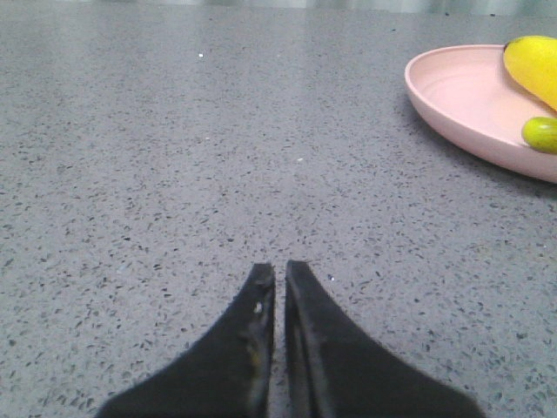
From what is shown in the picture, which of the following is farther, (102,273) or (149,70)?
(149,70)

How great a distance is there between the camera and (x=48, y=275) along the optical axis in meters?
0.175

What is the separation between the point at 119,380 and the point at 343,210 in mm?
125

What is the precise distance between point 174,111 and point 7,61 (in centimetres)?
18.7

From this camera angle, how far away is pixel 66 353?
0.146 metres

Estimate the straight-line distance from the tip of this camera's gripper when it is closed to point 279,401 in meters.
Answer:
0.040

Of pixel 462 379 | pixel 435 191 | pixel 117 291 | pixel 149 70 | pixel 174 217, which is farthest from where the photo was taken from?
pixel 149 70

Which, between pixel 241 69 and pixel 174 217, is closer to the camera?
pixel 174 217

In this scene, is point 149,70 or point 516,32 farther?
point 516,32

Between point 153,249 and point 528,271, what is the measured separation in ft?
0.531

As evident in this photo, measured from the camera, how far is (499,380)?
0.143m

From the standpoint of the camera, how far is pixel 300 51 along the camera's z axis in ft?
1.404

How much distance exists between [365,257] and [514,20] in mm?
520

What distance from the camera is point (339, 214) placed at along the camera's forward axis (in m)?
0.213

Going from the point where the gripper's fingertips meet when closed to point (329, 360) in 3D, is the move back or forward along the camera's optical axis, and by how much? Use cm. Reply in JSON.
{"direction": "back", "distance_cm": 5.0}

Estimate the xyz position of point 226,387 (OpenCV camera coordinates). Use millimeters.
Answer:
(-7, 26, 58)

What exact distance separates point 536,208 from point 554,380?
0.103m

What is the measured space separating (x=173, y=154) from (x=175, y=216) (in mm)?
60

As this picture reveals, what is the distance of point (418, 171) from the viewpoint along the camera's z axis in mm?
248

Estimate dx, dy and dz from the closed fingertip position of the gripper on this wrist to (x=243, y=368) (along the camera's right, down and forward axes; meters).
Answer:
(-0.005, -0.007, -0.053)

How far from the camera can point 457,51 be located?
35.0cm

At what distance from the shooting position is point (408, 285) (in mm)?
176

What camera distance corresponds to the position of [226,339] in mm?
74

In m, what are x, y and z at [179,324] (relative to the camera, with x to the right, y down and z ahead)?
(-0.036, 0.048, 0.157)

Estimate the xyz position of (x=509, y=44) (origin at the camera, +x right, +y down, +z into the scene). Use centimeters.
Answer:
(18.3, -11.7, 34.5)

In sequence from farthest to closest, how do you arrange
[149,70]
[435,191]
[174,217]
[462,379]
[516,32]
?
[516,32], [149,70], [435,191], [174,217], [462,379]

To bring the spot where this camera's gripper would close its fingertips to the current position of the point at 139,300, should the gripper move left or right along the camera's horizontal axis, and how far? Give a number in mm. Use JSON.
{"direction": "left", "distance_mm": 53}
